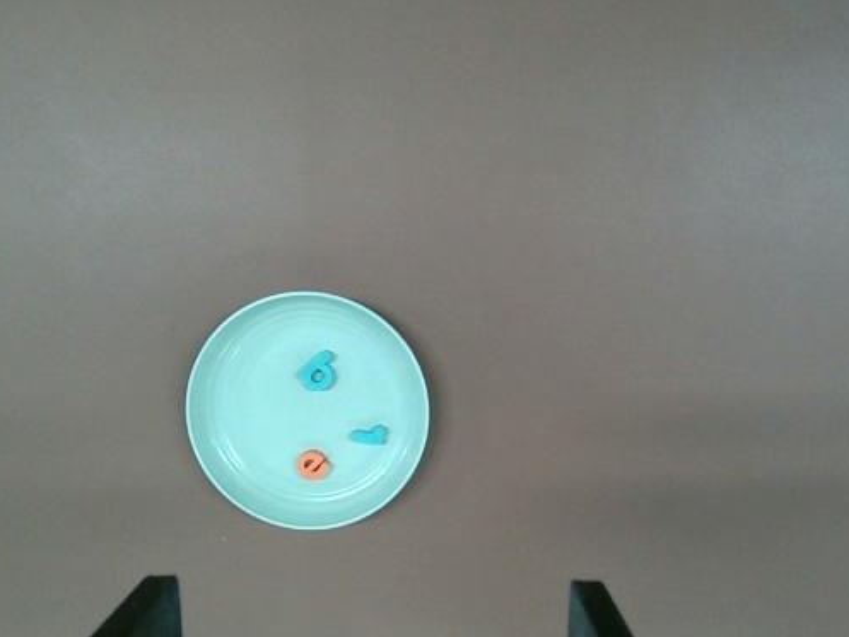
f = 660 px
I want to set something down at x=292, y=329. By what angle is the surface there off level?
9 deg
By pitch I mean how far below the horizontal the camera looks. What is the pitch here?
85 deg
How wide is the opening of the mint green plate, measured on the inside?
7.4 inches
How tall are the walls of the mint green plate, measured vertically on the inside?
0.8 inches
